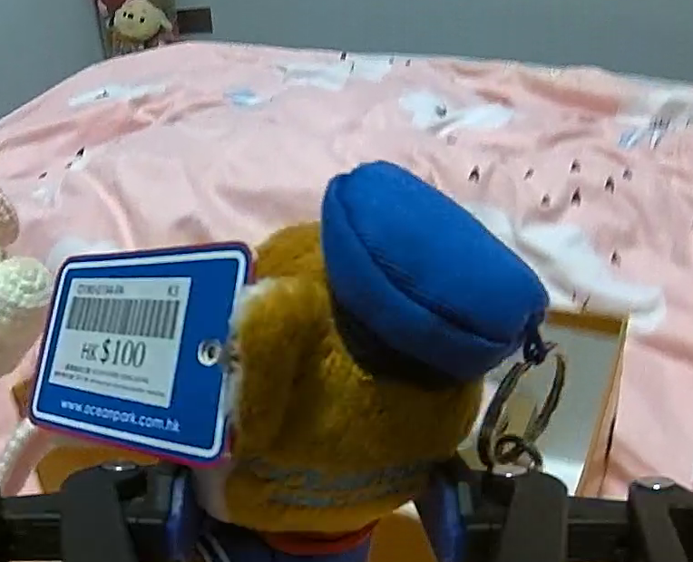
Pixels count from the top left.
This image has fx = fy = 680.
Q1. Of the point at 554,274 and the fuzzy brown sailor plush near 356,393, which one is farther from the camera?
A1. the point at 554,274

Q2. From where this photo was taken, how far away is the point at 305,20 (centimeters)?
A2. around 203 centimeters

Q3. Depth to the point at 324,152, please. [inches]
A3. around 25 inches

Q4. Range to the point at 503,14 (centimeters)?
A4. around 182 centimeters

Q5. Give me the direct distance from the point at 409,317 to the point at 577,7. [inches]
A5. around 76 inches

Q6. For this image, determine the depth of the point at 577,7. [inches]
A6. around 68 inches

